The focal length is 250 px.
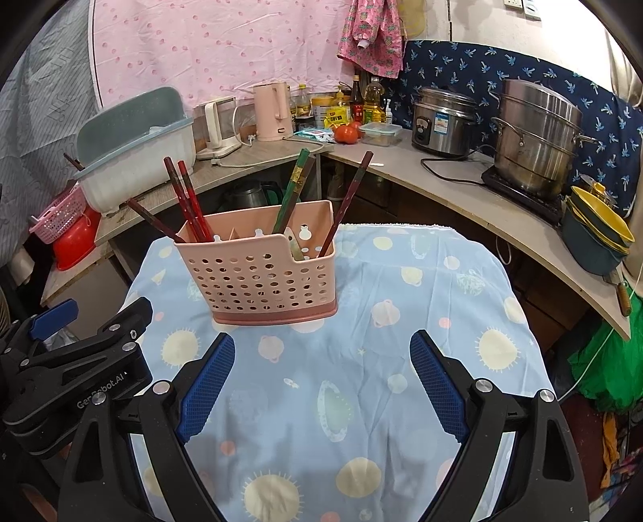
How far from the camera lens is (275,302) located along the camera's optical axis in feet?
1.03

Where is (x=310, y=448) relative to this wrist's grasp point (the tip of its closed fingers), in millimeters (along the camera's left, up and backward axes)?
(15, -153, -86)

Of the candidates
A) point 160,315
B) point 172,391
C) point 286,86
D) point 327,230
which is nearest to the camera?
point 172,391

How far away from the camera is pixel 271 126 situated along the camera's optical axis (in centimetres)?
83.2

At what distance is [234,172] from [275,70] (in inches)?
24.08

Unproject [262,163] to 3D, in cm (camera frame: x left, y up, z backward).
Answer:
(17.3, 30.2, -64.3)

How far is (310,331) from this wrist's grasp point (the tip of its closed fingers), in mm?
203

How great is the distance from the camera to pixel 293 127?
0.93 meters

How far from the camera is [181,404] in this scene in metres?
0.06

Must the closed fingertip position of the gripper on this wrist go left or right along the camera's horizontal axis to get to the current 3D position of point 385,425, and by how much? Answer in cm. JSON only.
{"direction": "right", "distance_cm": 6.6}

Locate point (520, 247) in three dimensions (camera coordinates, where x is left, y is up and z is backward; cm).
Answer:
(-43.5, 5.0, -42.3)

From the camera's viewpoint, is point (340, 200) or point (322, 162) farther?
point (340, 200)

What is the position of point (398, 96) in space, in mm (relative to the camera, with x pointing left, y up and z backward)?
(-400, 923, -1048)

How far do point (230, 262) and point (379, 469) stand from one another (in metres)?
0.28

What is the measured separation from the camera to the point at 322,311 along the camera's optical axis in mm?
342

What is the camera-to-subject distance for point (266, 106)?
772 mm

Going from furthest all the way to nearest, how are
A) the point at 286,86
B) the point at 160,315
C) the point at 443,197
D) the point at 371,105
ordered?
the point at 371,105
the point at 286,86
the point at 443,197
the point at 160,315

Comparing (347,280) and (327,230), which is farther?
(347,280)

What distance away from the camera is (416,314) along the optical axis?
0.33 m

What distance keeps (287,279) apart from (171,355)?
0.21 metres

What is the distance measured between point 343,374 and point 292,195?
0.22 meters

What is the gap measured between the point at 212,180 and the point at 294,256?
45.1 cm

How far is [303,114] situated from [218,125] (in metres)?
0.44

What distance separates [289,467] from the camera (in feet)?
0.65

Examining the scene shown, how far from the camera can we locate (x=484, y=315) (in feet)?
1.01

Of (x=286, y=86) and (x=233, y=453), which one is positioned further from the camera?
(x=286, y=86)

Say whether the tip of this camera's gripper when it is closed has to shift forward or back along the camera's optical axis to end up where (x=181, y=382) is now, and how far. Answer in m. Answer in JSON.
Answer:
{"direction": "back", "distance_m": 0.060}
